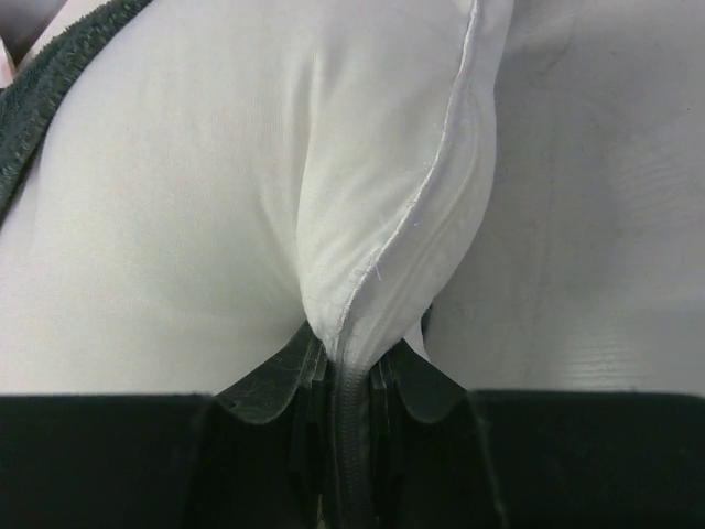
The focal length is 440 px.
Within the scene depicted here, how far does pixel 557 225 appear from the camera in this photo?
238mm

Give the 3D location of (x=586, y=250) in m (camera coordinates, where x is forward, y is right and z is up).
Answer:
(0.231, 0.127, 0.007)

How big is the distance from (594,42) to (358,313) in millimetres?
214

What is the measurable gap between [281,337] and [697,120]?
0.711 ft

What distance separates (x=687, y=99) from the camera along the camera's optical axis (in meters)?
0.203

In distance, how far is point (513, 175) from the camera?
250 millimetres

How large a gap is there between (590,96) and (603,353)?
0.136m

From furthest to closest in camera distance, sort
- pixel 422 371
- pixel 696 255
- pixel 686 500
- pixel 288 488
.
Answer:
1. pixel 696 255
2. pixel 422 371
3. pixel 288 488
4. pixel 686 500

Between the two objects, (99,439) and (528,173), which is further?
(528,173)

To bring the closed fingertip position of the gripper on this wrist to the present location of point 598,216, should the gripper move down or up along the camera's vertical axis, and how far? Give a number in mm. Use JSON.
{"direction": "up", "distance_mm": 43}

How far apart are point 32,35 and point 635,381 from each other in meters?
0.824

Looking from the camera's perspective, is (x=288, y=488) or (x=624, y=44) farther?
(x=624, y=44)

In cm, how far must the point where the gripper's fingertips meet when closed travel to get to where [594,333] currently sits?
15.8

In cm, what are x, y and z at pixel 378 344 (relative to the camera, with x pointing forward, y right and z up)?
(10.5, 0.7, -2.0)

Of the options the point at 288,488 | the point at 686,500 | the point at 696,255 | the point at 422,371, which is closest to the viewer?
the point at 686,500

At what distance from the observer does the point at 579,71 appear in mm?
228

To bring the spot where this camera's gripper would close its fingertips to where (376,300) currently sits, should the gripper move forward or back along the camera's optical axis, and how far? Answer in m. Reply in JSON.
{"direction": "back", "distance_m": 0.042}

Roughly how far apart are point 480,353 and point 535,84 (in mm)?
160

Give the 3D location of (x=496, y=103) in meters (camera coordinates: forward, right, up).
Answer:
(0.254, 0.086, 0.094)

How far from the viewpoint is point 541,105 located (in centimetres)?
24.0

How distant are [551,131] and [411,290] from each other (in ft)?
0.582

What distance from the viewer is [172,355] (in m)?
0.201

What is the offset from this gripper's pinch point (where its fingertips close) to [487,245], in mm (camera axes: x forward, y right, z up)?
(113, 86, 29)

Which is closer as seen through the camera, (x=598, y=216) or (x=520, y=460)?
(x=520, y=460)

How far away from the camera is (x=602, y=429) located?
3.2 centimetres

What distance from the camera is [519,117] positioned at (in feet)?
0.810

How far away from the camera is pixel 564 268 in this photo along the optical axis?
0.238 metres
